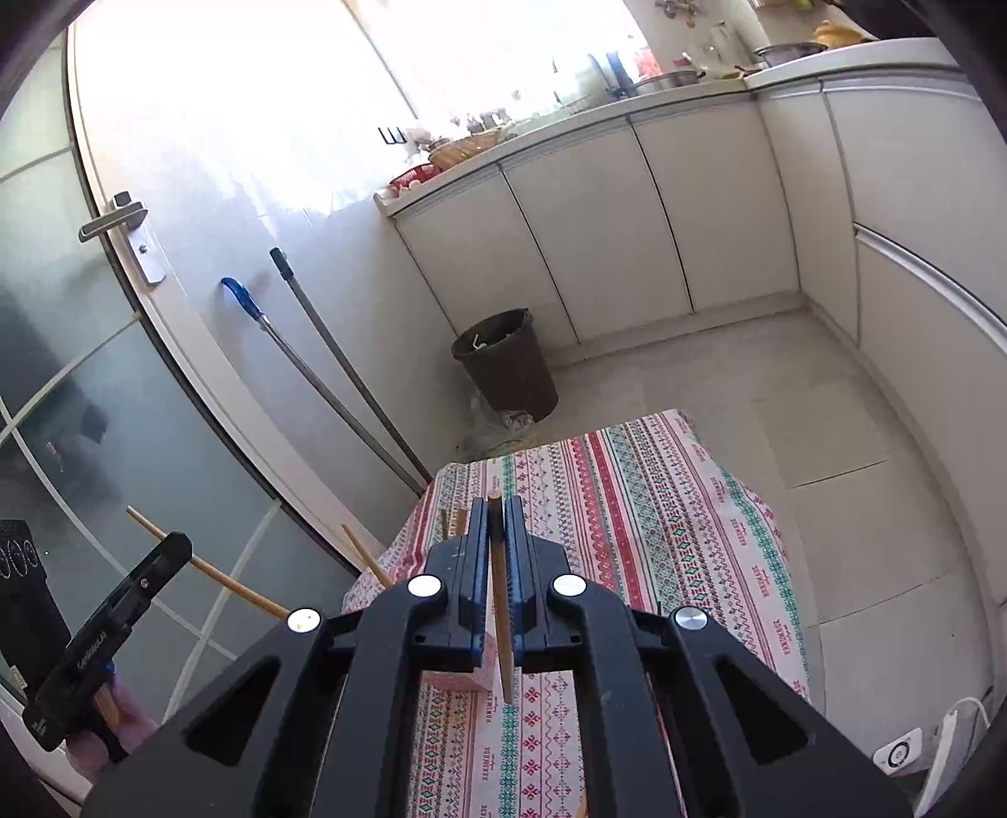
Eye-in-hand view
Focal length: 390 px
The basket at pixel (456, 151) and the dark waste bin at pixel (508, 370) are 74 centimetres apart.
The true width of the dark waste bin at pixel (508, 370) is 21 centimetres.
